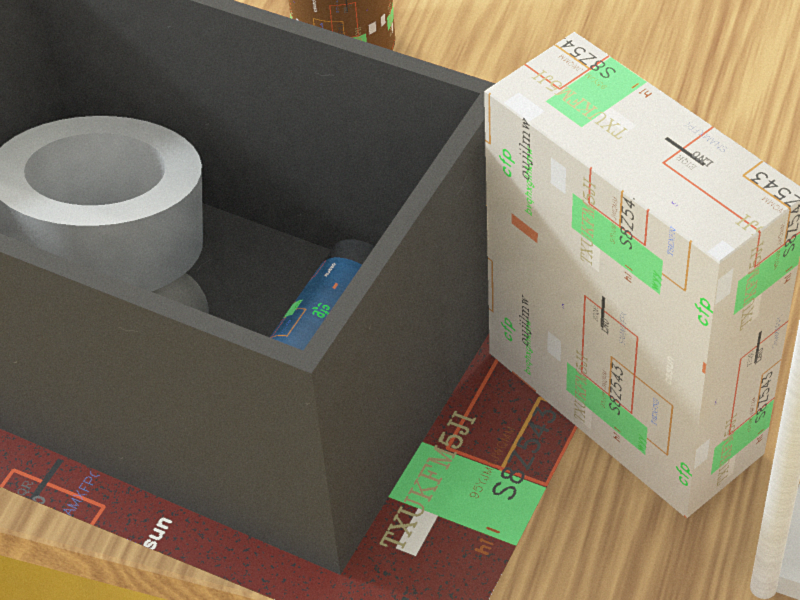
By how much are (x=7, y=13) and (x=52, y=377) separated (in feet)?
0.72

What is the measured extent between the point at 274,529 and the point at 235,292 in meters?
0.18

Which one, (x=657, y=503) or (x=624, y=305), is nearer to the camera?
(x=624, y=305)

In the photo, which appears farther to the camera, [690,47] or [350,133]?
[690,47]

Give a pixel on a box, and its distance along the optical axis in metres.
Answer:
(637,268), 0.846 metres

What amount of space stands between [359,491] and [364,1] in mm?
347

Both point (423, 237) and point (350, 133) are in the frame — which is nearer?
point (423, 237)

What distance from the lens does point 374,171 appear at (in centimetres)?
100.0

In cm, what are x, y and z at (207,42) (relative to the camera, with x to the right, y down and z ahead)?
(-10.4, -13.9, 98.8)

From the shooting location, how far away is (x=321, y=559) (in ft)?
3.06

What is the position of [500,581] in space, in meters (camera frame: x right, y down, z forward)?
(0.051, 0.143, 0.928)

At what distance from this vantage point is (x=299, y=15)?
1140 millimetres

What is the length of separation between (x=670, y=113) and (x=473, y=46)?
35.3 cm

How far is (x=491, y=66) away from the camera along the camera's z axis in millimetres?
1172

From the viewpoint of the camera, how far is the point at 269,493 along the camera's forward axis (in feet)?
2.98

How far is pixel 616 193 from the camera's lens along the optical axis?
32.45 inches

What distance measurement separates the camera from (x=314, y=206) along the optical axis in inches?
41.34

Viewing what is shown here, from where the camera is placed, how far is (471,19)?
120.2cm
